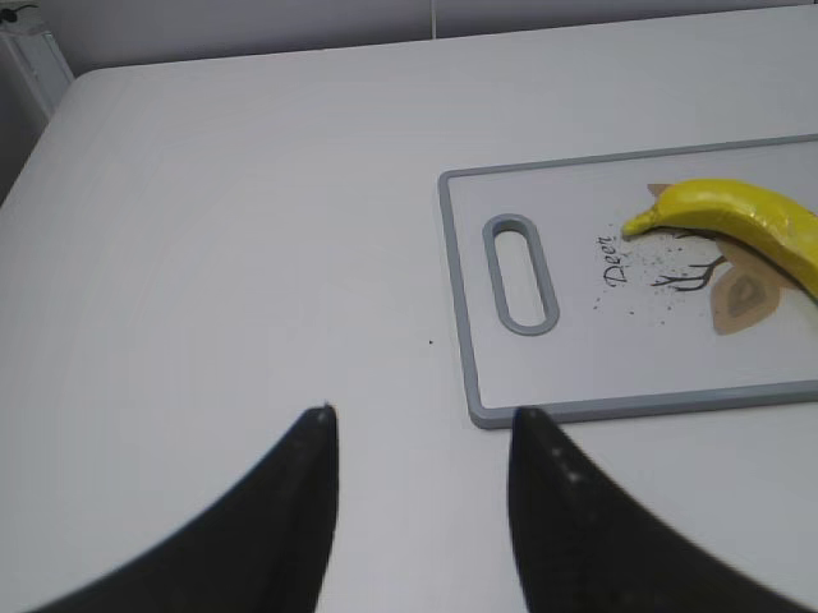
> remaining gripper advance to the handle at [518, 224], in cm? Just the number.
35.9
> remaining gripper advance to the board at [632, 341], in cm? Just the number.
25.9
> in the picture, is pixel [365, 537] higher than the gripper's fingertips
no
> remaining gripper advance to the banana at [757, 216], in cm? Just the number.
30.8
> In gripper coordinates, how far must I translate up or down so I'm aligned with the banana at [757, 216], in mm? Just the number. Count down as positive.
29
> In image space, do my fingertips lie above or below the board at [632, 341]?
below
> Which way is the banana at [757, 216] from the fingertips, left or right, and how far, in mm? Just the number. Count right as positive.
224
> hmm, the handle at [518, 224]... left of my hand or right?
right
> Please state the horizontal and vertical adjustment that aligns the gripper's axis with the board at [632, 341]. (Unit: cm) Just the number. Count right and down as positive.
(13.5, 9.8)
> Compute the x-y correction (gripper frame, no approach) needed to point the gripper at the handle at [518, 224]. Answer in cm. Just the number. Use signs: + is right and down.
(7.6, 4.7)
